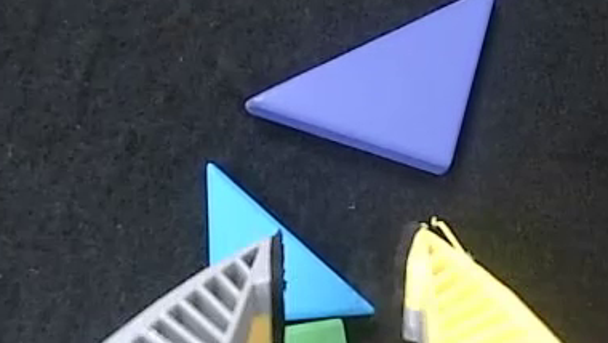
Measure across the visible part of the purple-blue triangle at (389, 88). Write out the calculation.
Actual size ≈ 3.3 cm
Edge pixels: (368, 42), (428, 171)
Apparent size = sqrt((428 - 368)^2 + (171 - 42)^2) = 142 px
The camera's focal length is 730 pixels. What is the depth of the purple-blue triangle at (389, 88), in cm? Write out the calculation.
Distance = focal length * actual size / apparent size = 730 * 3.3 / 142 = 17.0 cm
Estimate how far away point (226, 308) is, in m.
0.111
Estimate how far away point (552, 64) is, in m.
0.178
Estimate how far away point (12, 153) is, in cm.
16.2
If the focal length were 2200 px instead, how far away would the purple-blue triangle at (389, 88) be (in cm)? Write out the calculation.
Distance = focal length * actual size / apparent size = 2200 * 3.3 / 142 = 51.1 cm
